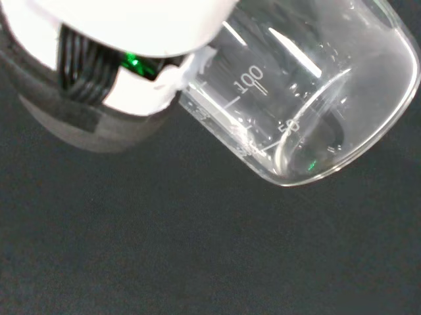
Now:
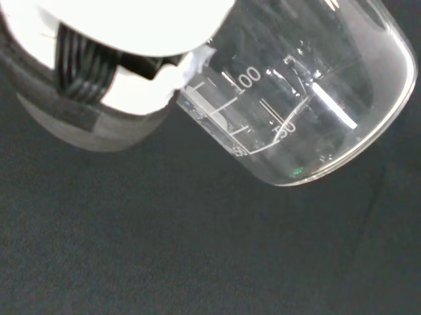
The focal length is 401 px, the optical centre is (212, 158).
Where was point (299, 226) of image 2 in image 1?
[349, 271]
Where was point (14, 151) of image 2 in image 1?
[29, 204]
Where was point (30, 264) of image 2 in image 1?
out of view
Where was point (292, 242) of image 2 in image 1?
[343, 291]
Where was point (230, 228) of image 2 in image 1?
[265, 275]
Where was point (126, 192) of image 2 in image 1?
[144, 240]
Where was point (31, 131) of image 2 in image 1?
[45, 183]
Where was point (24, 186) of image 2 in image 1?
[39, 238]
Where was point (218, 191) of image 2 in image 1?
[247, 234]
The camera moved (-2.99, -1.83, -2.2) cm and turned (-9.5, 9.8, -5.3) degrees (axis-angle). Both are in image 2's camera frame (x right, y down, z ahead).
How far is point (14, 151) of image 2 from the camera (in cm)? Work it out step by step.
Same point in image 1: (29, 204)
Lens distortion: small
With the camera's turn undone = (29, 204) rotated by (9.5, -9.8, 5.3) degrees = (-62, 116)
Parallax in x = -62 - 14 = -76 px
Pixels from centre = -62 - 212 = -274 px
Depth = (focal length * move right - pixels from centre * move ahead) / parallax = (401 * (-2.99) - (-274) * (-2.2)) / (-76) = (-1198.99 - 602.8) / (-76) = -1801.79 / (-76) = 23.7 cm
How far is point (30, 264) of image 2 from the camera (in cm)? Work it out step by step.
Same point in image 1: out of view, so can't triangulate
Depth: about 23.8 cm
